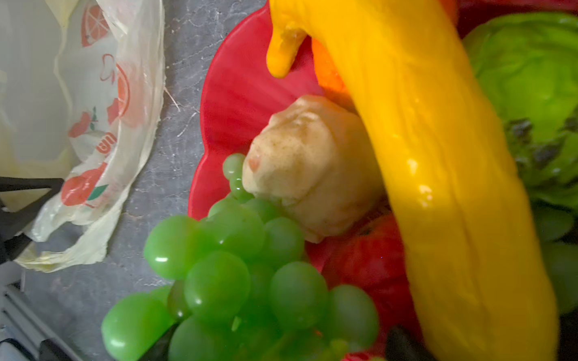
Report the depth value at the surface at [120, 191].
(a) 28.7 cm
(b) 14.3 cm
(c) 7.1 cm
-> (a)
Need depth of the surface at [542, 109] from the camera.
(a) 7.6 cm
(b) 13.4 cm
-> (a)
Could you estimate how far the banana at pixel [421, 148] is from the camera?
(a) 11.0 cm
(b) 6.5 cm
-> (b)
